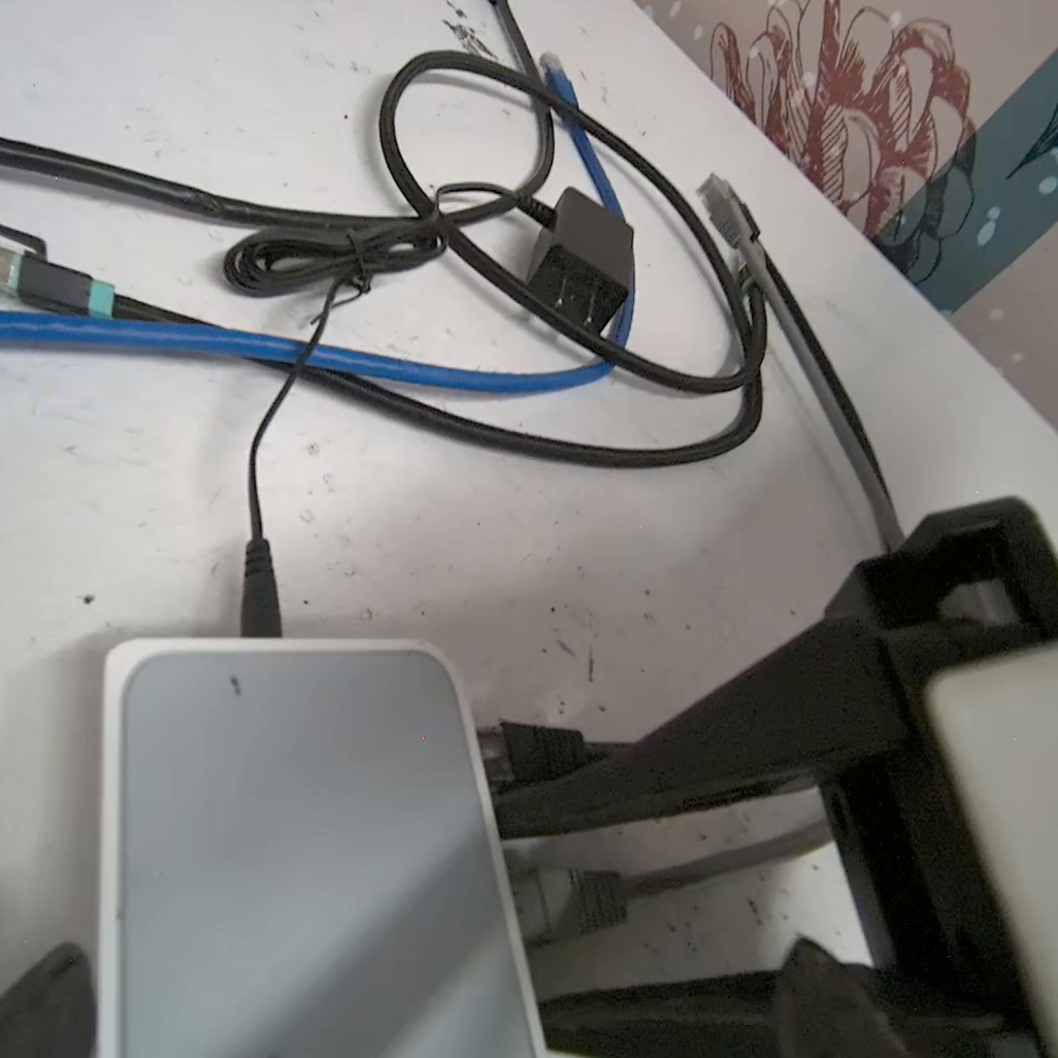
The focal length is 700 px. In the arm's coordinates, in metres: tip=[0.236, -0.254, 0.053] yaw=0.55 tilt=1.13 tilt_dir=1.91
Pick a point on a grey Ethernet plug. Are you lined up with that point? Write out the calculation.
Grey Ethernet plug: at (569, 904)
Spot straight below the gripper: (369, 996)
Error right in the image ≈ 0.045 m
Error up in the image ≈ 0.017 m
Image right, in the arm's axes = (cos(yaw), sin(yaw)) = (cos(0.55), sin(0.55)) = (0.853, 0.523)
Image up, in the arm's axes = (-sin(yaw), cos(yaw)) = (-0.523, 0.853)
Move = error right × image right + error up × image up = 0.045 × (0.853, 0.523) + 0.017 × (-0.523, 0.853) = (0.029, 0.038) m
New position = tip + move = (0.236, -0.254) + (0.029, 0.038) = (0.265, -0.216) m
Distance to move = √(0.029² + 0.038²) = 0.048 m
Lined up (within 0.02 m)? 0.048 ≥ 0.02, so no
